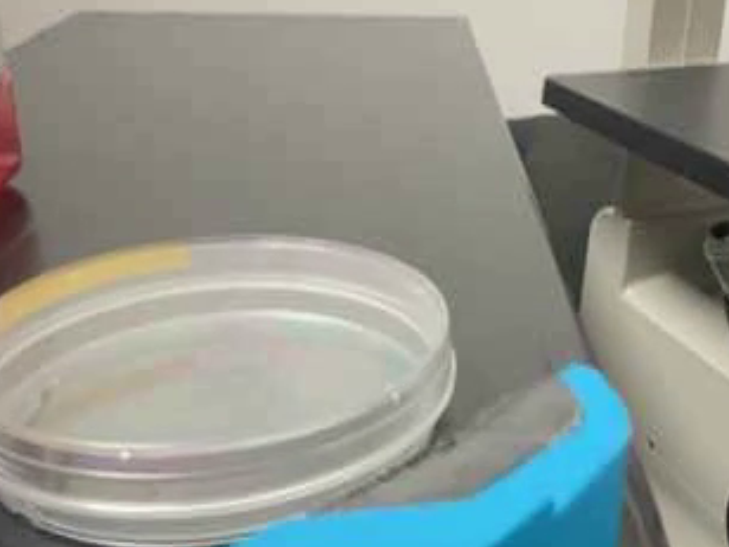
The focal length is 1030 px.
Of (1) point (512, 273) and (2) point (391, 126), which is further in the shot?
(2) point (391, 126)

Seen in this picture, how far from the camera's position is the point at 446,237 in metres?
0.309

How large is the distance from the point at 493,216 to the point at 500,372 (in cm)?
10.2

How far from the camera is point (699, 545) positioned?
1.241 ft

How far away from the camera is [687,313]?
15.63 inches

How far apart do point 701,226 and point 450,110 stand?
120 mm

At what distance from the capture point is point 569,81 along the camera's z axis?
39.0 cm

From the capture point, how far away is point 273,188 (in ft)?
1.165

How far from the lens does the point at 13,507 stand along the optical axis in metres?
0.193

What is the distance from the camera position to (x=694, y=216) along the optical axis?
1.371ft

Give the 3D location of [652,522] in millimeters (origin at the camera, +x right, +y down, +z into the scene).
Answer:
(51, 44, 178)

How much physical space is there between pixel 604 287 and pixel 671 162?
0.399 ft

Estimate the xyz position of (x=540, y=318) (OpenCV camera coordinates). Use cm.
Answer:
(4.5, 1.1, 25.8)

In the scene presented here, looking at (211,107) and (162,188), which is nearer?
(162,188)

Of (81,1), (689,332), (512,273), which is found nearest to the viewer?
(512,273)

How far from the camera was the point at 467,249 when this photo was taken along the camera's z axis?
301mm

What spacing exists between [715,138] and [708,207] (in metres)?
0.104

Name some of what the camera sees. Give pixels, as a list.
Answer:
- clear round petri dish (204, 382)
